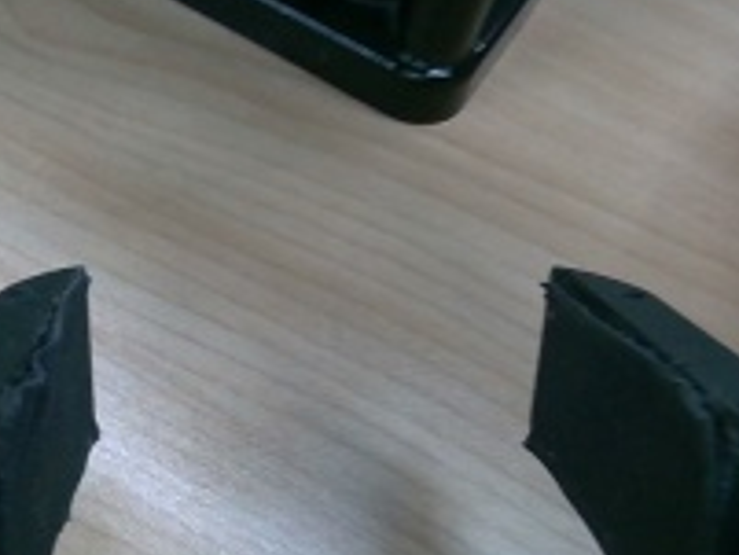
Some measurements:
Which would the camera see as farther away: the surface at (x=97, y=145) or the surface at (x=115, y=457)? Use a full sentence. Of the surface at (x=97, y=145) and the surface at (x=115, y=457), the one farther from the camera is the surface at (x=97, y=145).
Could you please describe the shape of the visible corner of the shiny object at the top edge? Rounded
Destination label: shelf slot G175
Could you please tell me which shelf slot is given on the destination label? G175
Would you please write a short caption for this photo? Open gripper above a wood-grain surface
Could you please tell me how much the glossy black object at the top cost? I'm sorry, but its price can't be told from this photo.
